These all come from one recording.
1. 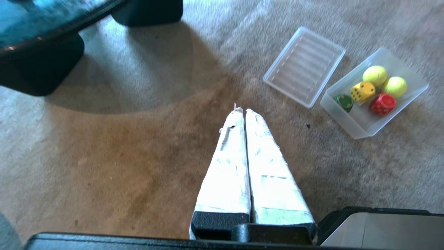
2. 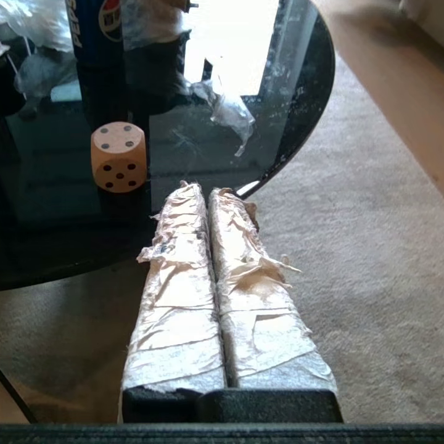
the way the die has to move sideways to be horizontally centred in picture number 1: left.
